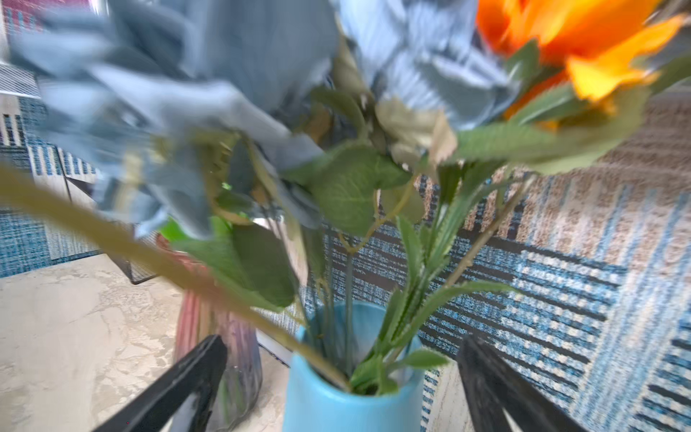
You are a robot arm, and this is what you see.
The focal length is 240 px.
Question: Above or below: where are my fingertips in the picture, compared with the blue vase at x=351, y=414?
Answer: above

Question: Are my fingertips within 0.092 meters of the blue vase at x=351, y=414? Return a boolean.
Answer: true

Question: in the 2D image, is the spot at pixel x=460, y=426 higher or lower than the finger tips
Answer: lower

